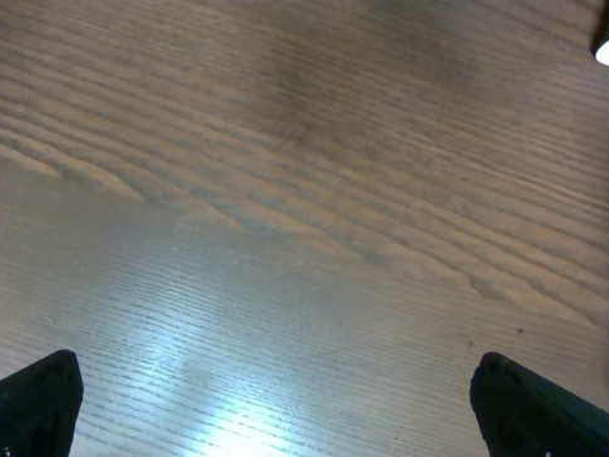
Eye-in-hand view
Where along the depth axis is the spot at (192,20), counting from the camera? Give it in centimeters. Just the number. 28.1
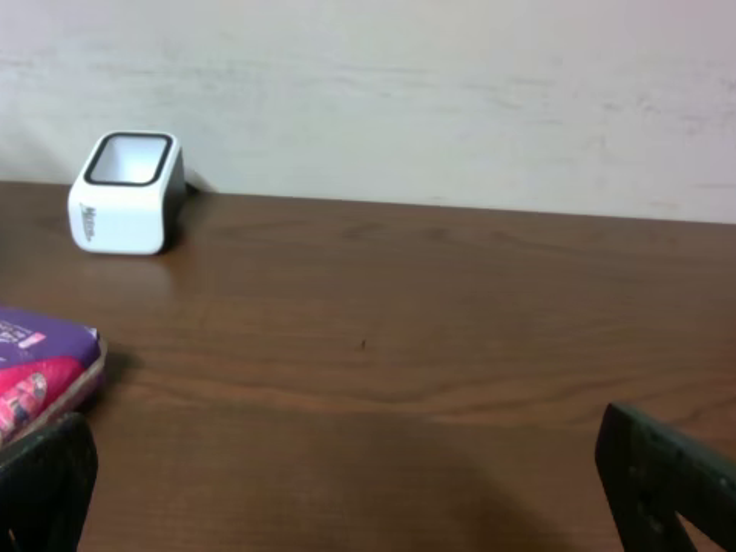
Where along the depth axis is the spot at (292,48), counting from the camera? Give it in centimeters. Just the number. 51.9
